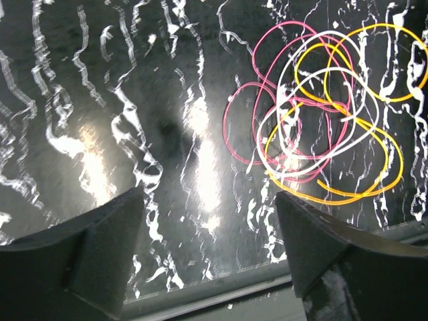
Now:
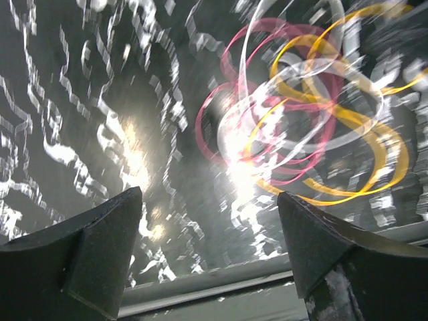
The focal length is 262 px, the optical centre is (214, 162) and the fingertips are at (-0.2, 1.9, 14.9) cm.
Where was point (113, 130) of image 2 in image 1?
[130, 123]
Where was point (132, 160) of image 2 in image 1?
[148, 156]
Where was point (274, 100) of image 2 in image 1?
[292, 103]
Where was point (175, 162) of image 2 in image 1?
[193, 160]
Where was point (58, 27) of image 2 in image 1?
[78, 7]
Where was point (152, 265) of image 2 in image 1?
[160, 272]
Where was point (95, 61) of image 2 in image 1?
[117, 48]
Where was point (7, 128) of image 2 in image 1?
[4, 114]
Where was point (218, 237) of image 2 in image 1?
[232, 239]
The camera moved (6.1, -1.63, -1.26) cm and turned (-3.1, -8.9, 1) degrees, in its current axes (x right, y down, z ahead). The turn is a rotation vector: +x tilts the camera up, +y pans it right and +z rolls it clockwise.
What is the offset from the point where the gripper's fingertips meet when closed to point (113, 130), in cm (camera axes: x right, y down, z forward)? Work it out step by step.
Same point in image 1: (130, 123)
Lens distortion: small
Without the rotation = (130, 123) rotated by (3.1, 8.9, -1) degrees = (172, 111)
Parallax in x = 172 - 113 = 59 px
Pixels from centre = 172 - 214 = -42 px
Depth = (focal length * move right - pixels from centre * move ahead) / parallax = (262 * 6.1 - (-42) * (-1.26)) / 59 = (1598.2 - 52.92) / 59 = 1545.28 / 59 = 26.2 cm
Right of the camera ≈ -10.3 cm
Down from the camera ≈ -3.3 cm
From the fingertips = (right, down, depth) - fingertips = (-10.3, -3.3, 26.2) - (-0.2, 1.9, 14.9) = (-10.1, -5.2, 11.3) cm
Between the fingers? no
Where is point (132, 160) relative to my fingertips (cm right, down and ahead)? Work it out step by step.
Same point in image 1: (148, 156)
Lens distortion: small
Without the rotation = (148, 156) rotated by (3.1, 8.9, -1) degrees = (190, 143)
Parallax in x = 190 - 132 = 58 px
Pixels from centre = 190 - 214 = -24 px
Depth = (focal length * move right - pixels from centre * move ahead) / parallax = (262 * 6.1 - (-24) * (-1.26)) / 58 = (1598.2 - 30.24) / 58 = 1567.96 / 58 = 27.0 cm
Right of the camera = (x - centre x) * depth / focal length = (132 - 214) * 27.0 / 262 = -8.5 cm
Down from the camera = (y - centre y) * depth / focal length = (160 - 162) * 27.0 / 262 = -0.2 cm
From the fingertips = (right, down, depth) - fingertips = (-8.5, -0.2, 27.0) - (-0.2, 1.9, 14.9) = (-8.3, -2.1, 12.1) cm
Between the fingers? no
